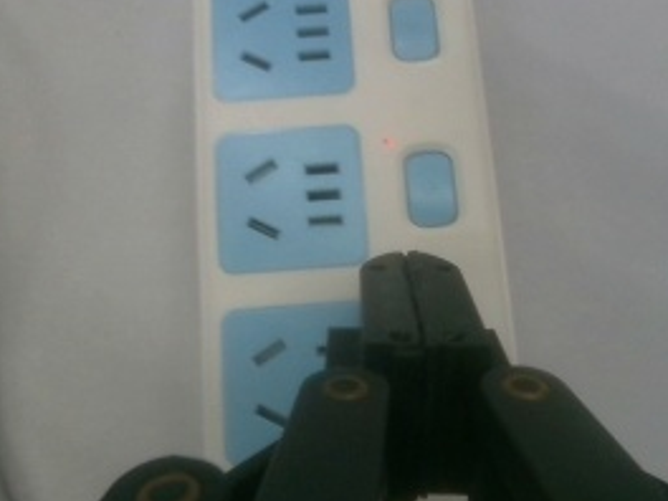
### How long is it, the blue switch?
18 mm

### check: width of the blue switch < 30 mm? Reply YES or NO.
YES

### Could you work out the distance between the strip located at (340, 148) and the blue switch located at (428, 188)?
23 mm

